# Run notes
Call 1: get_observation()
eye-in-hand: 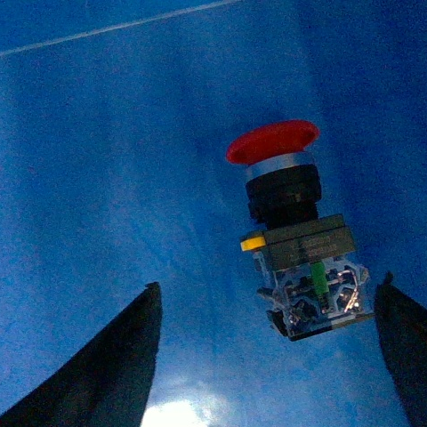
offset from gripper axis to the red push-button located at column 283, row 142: right 11 mm, up 23 mm
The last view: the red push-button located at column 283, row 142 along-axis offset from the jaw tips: 67 mm
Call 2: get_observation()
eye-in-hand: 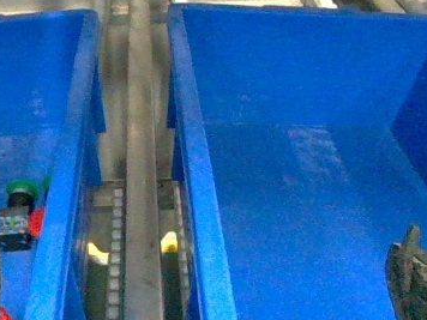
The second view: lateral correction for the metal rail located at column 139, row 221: left
